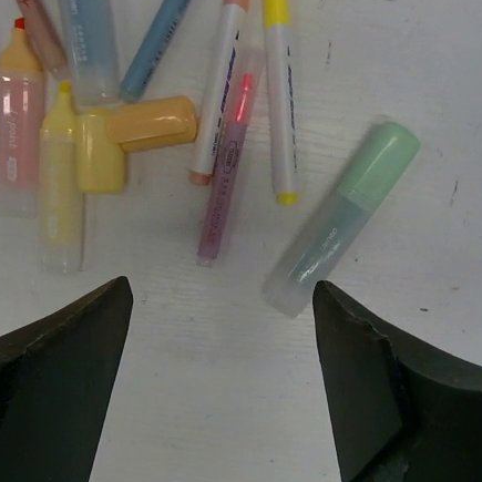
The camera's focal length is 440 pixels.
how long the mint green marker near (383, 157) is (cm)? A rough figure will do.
Roughly 12 cm.

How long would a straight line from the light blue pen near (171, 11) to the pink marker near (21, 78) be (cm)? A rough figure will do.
8 cm

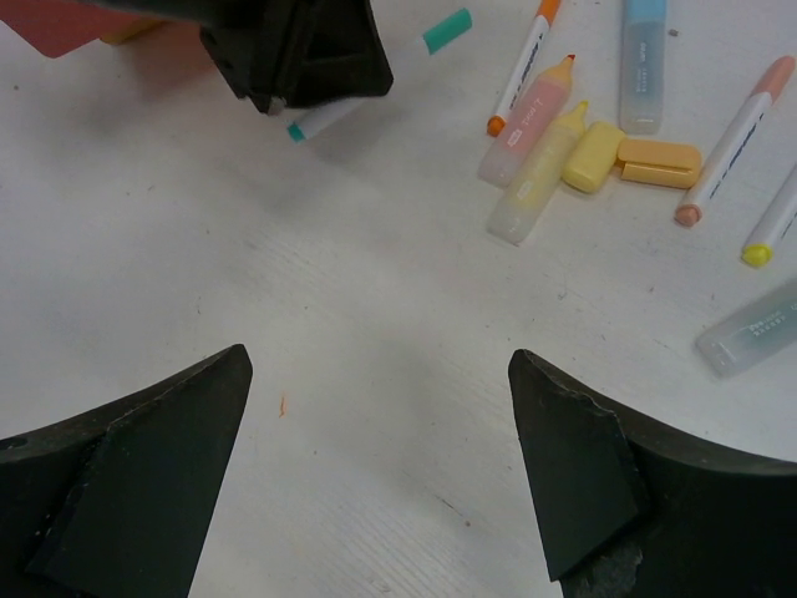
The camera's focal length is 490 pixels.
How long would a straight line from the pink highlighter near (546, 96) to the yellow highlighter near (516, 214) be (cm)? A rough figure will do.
8 cm

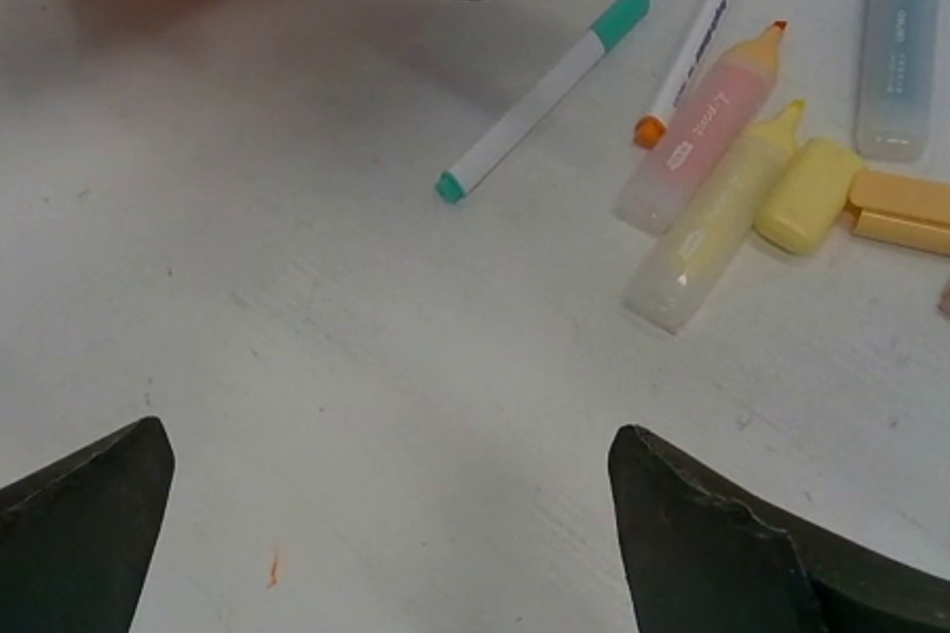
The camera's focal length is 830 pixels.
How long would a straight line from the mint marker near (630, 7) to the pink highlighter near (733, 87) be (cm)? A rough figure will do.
6 cm

